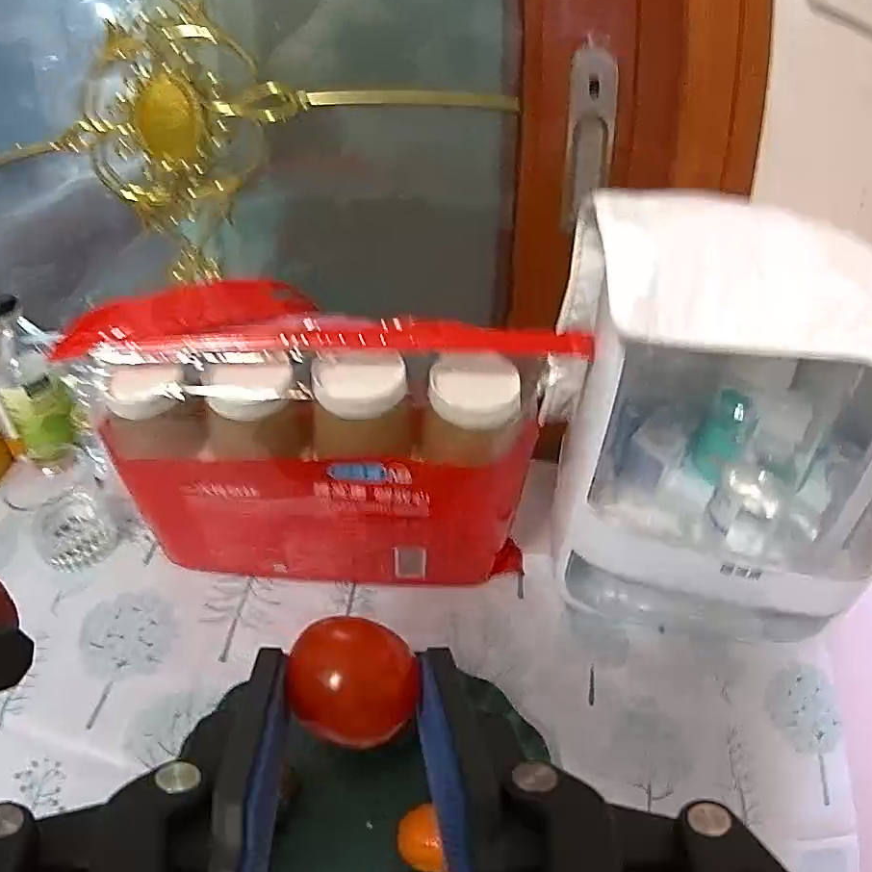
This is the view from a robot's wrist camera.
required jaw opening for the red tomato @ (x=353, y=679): 26 millimeters.
